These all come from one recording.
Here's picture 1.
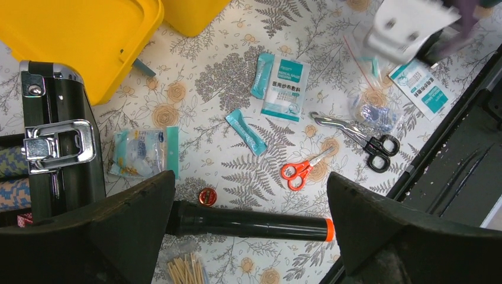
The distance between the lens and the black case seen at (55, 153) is 15 cm.
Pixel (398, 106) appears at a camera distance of 41 cm.
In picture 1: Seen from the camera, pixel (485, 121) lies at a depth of 41 cm.
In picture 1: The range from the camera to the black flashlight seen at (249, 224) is 34 cm.
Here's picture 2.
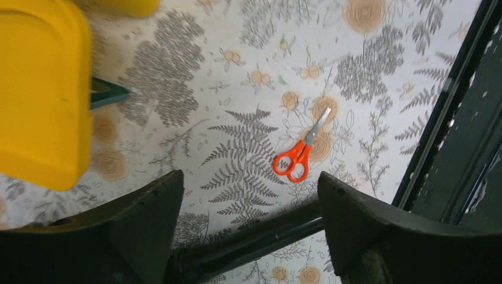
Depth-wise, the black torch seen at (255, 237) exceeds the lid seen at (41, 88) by 8 cm.
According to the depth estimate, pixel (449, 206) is 30 cm from the camera.
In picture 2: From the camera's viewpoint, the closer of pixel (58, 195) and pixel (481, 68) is pixel (481, 68).
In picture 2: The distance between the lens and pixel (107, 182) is 30 cm.
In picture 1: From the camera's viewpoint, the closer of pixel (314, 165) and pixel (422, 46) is pixel (422, 46).
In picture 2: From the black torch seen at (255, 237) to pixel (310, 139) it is 13 cm.
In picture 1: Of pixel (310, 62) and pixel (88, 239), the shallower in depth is pixel (88, 239).
